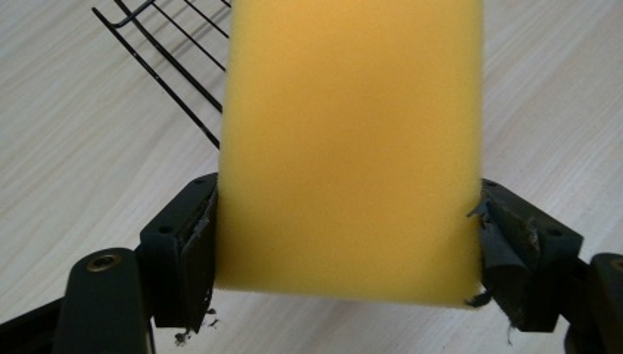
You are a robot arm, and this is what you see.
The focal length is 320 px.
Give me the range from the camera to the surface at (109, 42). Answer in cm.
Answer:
about 27.1 centimetres
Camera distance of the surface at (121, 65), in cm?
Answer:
about 26.1 centimetres
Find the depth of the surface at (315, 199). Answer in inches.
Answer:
about 3.2 inches
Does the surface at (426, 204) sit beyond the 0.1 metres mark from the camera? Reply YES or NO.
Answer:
NO
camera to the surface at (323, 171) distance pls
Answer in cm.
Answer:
about 8.2 centimetres
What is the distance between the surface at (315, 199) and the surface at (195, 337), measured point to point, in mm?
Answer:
about 158 millimetres
